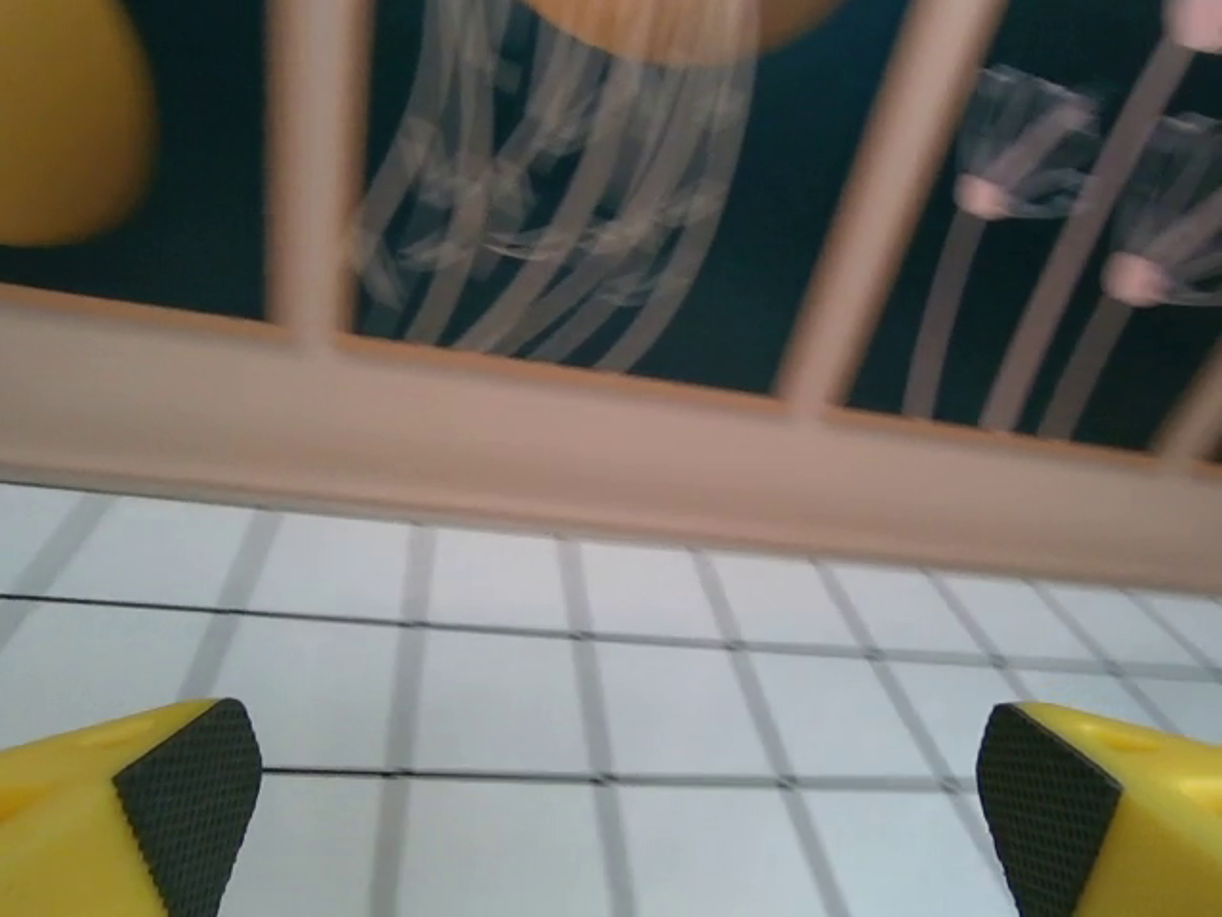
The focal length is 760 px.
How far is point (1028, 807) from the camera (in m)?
0.083
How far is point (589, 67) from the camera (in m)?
0.433
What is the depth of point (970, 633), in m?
0.548
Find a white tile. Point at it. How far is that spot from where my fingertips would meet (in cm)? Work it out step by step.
Where the fingertips would meet: pixel (618, 738), depth ~ 9.4 cm
White tile: pixel (493, 849), depth ~ 32.9 cm
Forward = object depth - fingertip depth = 32.9 - 9.4 = 23.5 cm
Right of the fingertips ~ -5.1 cm
Down from the fingertips ~ 13.5 cm
Distance = sqrt(forward**2 + right**2 + down**2) = sqrt(23.5**2 + (-5.1)**2 + 13.5**2) = 27.6 cm
